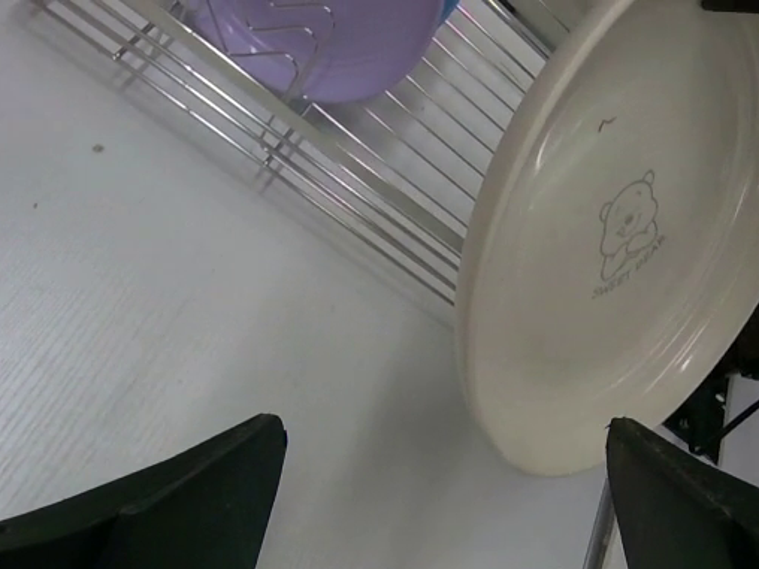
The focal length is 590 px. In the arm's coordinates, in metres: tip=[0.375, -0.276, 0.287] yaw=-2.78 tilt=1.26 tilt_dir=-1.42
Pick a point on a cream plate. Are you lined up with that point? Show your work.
Cream plate: at (638, 224)
Where the gripper would land, going straight down: (225, 501)
Error right in the image ≈ 0.089 m
Error up in the image ≈ 0.090 m
Image right, in the arm's axes = (cos(yaw), sin(yaw)) = (cos(-2.78), sin(-2.78)) = (-0.935, -0.354)
Image up, in the arm's axes = (-sin(yaw), cos(yaw)) = (0.354, -0.935)
Move = error right × image right + error up × image up = 0.089 × (-0.935, -0.354) + 0.090 × (0.354, -0.935) = (-0.051, -0.116) m
New position = tip + move = (0.375, -0.276) + (-0.051, -0.116) = (0.324, -0.392) m
Length of the move = √((-0.051)² + (-0.116)²) = 0.127 m
Lined up (within 0.02 m)? 0.127 ≥ 0.02, so no
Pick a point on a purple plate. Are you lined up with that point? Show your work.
Purple plate: at (324, 38)
Where the gripper would land, going straight down: (225, 501)
Error right in the image ≈ 0.013 m
Error up in the image ≈ 0.314 m
Image right, in the arm's axes = (cos(yaw), sin(yaw)) = (cos(-2.78), sin(-2.78)) = (-0.935, -0.354)
Image up, in the arm's axes = (-sin(yaw), cos(yaw)) = (0.354, -0.935)
Move = error right × image right + error up × image up = 0.013 × (-0.935, -0.354) + 0.314 × (0.354, -0.935) = (0.099, -0.298) m
New position = tip + move = (0.375, -0.276) + (0.099, -0.298) = (0.474, -0.574) m
Length of the move = √(0.099² + (-0.298)²) = 0.314 m
Lined up (within 0.02 m)? 0.314 ≥ 0.02, so no
